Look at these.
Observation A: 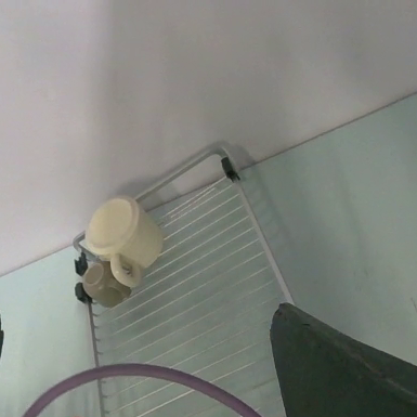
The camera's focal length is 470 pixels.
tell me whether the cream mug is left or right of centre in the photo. Left
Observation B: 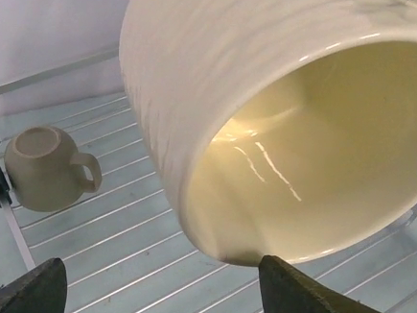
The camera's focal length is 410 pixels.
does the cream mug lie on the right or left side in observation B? Right
